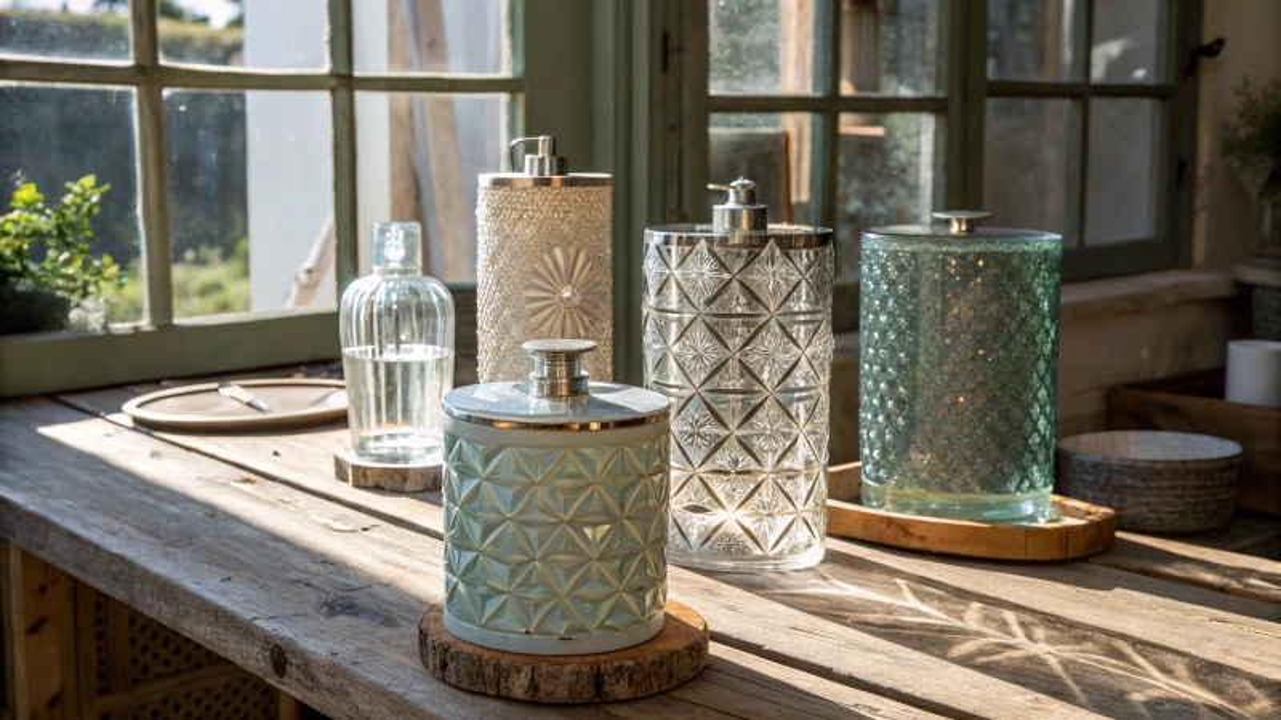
depth to the green glass canister at (959, 368) ... 4.8 ft
the mint green textured jar at (556, 509) width estimate ... 0.4 ft
breadth of the glass container at (742, 381) ... 0.4 ft
